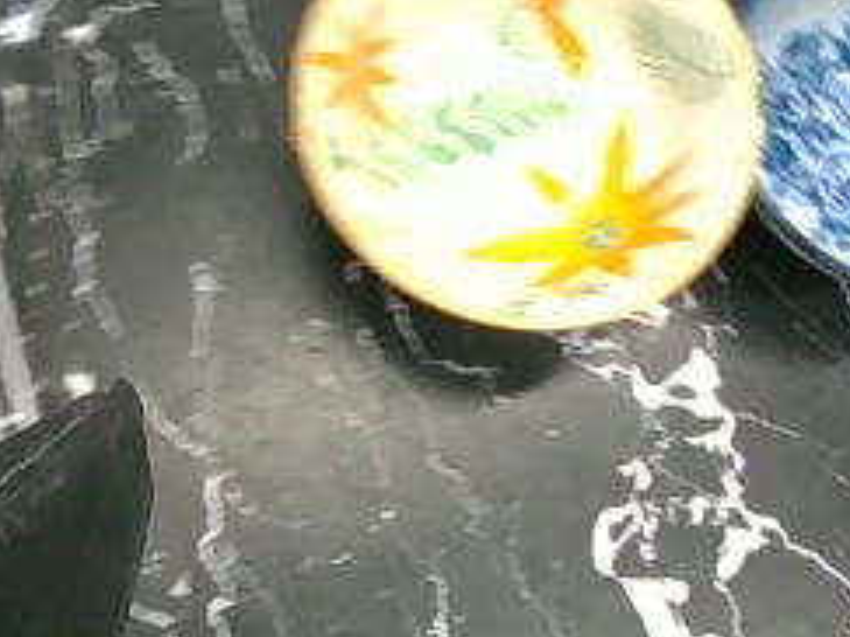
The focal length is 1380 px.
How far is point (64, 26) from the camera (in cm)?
41.1
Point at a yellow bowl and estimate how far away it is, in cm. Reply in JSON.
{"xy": [526, 99], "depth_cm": 40.0}
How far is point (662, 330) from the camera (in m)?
0.425
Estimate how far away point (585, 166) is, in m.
0.399
